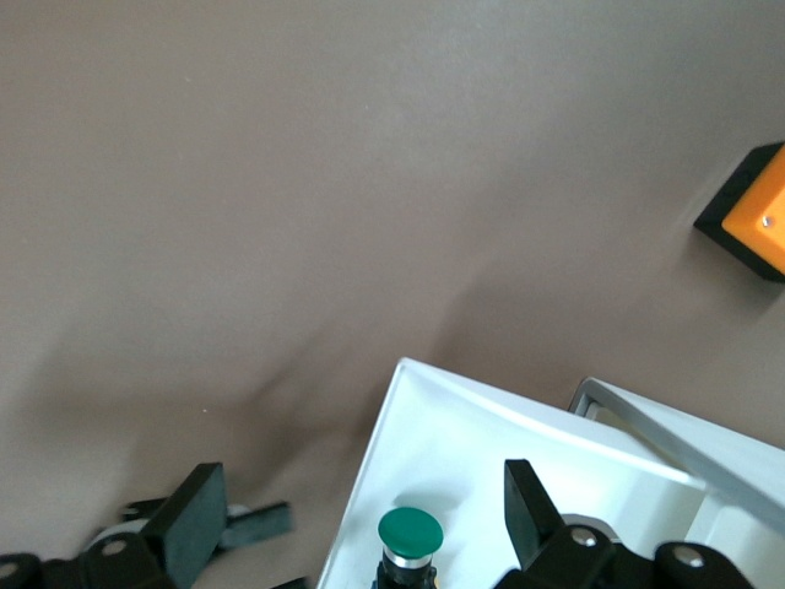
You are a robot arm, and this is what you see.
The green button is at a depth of 0.272 meters.
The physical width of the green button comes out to 0.033 meters.
